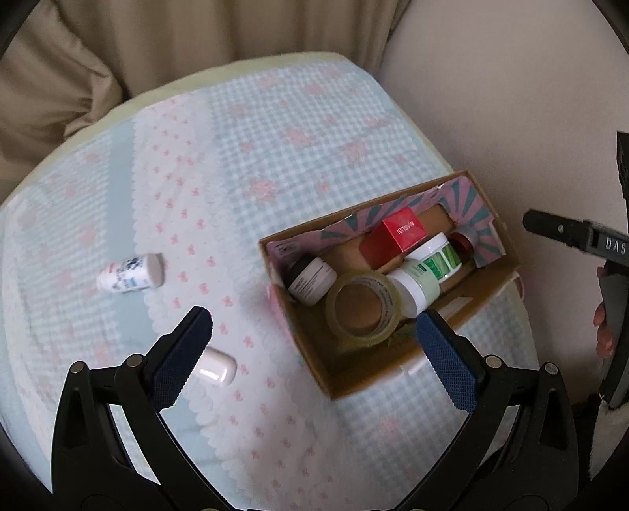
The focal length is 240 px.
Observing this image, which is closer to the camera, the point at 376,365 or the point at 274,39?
the point at 376,365

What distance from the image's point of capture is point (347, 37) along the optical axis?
0.555 meters

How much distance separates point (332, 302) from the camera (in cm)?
29.9

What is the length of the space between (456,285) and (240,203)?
1.232 ft

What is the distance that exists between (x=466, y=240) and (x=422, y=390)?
24.8 cm

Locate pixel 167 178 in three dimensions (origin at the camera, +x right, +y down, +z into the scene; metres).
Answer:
(-0.274, -0.140, 0.375)

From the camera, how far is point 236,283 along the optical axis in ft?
1.112

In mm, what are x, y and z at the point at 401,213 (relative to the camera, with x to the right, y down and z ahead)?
(104, -50, 275)

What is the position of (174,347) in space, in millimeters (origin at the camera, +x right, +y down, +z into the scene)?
(-51, 34, 74)

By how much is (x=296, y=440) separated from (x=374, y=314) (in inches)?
8.75

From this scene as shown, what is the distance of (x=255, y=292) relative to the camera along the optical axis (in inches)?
13.33

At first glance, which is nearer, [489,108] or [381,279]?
[381,279]

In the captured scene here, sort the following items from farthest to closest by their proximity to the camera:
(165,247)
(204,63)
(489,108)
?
(204,63)
(489,108)
(165,247)

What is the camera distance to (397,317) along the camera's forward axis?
292 millimetres

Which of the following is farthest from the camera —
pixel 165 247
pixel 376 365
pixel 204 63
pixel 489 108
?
pixel 204 63

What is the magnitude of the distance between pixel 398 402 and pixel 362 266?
22.0 centimetres

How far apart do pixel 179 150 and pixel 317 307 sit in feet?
1.286

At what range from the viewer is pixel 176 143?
1.309 ft

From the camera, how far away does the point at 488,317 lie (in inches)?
13.91

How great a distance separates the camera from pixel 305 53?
21.49 inches

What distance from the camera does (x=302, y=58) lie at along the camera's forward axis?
52.8 cm

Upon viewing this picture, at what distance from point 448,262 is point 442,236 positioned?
0.036 m

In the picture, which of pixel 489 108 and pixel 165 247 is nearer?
pixel 165 247
